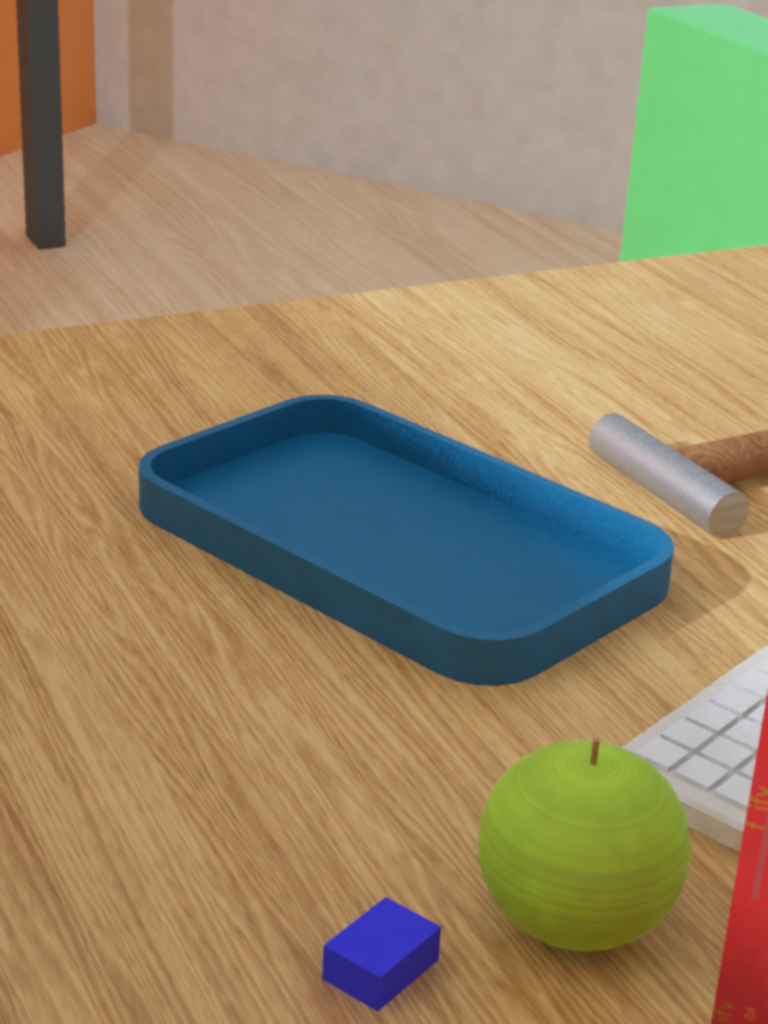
1. Guess how far the block at column 381, row 953 is from the lens. Report lengths in inches.
24.9
2. How far away does the tray at column 409, row 535 sit from the point where this was shot? Report lengths in inches.
37.0
3. what is distance of point column 413, row 592 to the camera
Report lengths in inches.
34.9
4. How far away from the viewer does the hammer at column 686, row 470 sit? Report lengths in inches.
38.3
5. Which object, point column 29, row 417 or point column 139, row 931, has more distance to the camera?
point column 29, row 417
6. nearer the camera? point column 547, row 528 or point column 267, row 872
point column 267, row 872
7. Estimate the real-world distance between the block at column 381, row 953 and the tray at column 409, row 535. Report lengths in inches.
13.3
8. how about point column 379, row 939, is it farther than 11 inches from the camera
yes
